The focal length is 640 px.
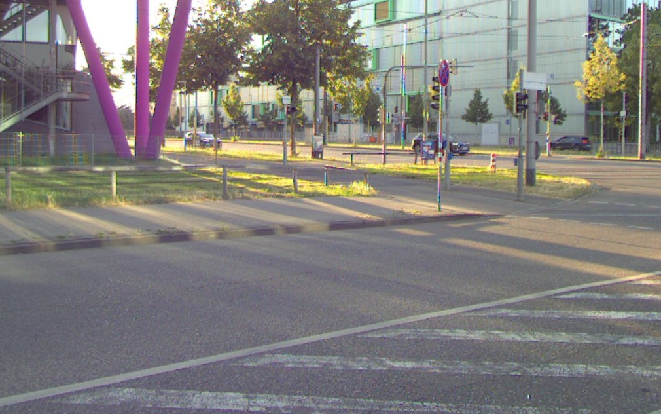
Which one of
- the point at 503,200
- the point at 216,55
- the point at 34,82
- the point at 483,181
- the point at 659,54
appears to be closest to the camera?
the point at 503,200

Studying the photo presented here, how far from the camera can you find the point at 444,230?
37.3 feet

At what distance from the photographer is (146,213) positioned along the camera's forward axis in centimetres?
1142

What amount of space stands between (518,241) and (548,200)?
25.5ft

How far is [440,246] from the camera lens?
9689mm

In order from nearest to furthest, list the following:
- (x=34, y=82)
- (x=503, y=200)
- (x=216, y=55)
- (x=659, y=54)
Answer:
(x=503, y=200) < (x=34, y=82) < (x=216, y=55) < (x=659, y=54)

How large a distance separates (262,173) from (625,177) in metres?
12.7

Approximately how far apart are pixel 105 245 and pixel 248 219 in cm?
292

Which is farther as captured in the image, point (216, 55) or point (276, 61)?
point (216, 55)

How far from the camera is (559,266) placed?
8300 mm

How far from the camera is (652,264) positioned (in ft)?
27.8

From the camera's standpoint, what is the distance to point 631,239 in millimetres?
10714

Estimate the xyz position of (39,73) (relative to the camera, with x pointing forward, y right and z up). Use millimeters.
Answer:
(29146, -13965, 6093)

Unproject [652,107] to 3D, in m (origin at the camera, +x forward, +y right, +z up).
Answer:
(74.17, 34.80, 10.66)

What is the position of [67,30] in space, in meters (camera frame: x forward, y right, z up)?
(33.74, -14.65, 9.34)

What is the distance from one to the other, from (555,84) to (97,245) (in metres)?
77.4

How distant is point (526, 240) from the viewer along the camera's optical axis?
10.4 metres

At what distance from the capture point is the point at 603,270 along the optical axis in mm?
8006

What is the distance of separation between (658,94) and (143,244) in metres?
63.4

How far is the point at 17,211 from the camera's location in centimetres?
1084

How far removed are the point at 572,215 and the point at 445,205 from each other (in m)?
2.56

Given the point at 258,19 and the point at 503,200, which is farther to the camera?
the point at 258,19

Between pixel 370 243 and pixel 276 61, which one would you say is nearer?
pixel 370 243
